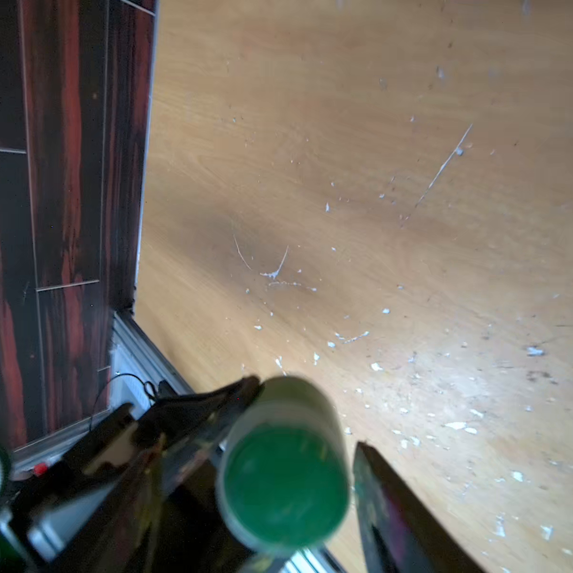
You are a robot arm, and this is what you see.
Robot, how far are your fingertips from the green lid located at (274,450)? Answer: My estimate: 1.8 cm.
